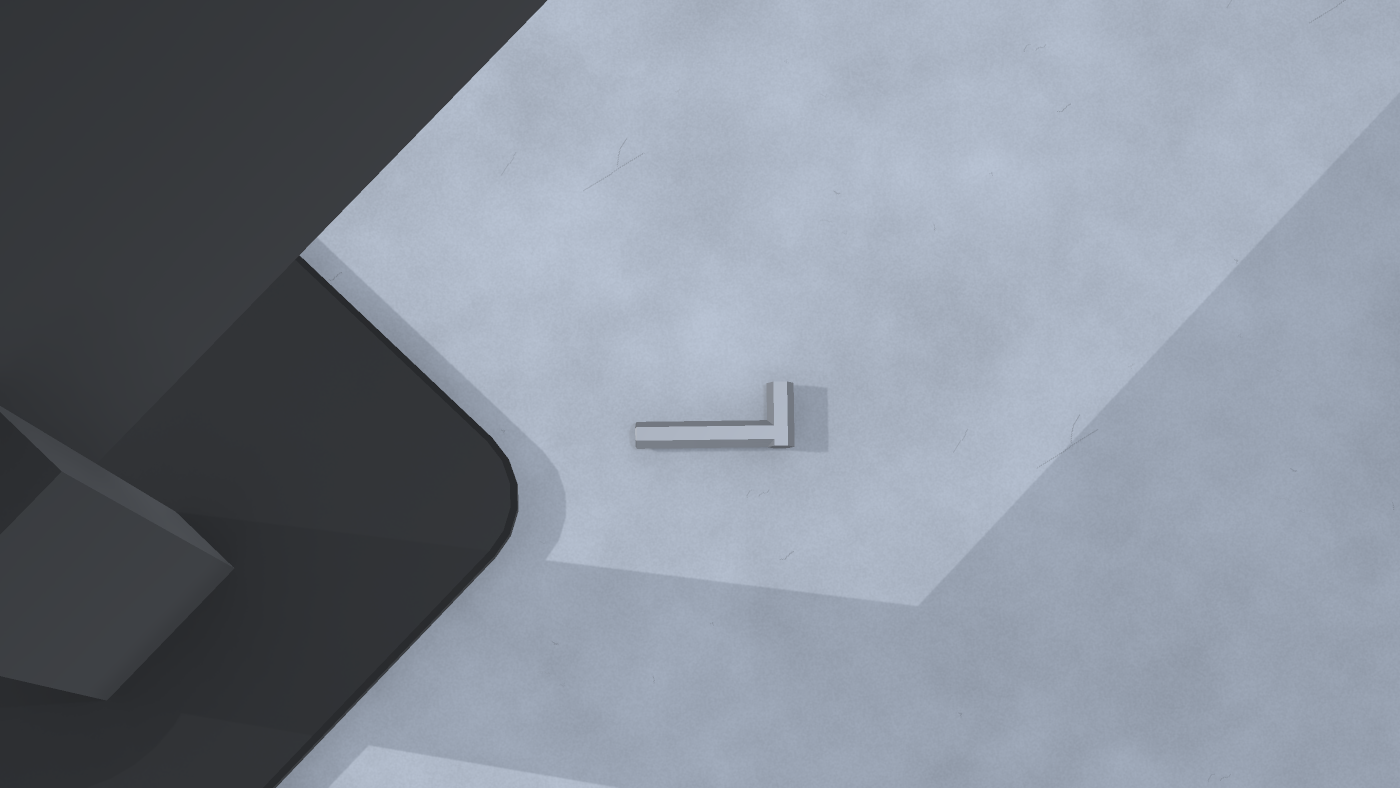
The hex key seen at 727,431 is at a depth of 1031 mm.
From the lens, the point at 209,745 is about 1017 mm away.
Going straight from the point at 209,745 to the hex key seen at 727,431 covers 183 mm.
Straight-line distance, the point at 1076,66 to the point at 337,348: 245 mm.
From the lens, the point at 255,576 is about 1023 mm away.
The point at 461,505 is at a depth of 1026 mm.
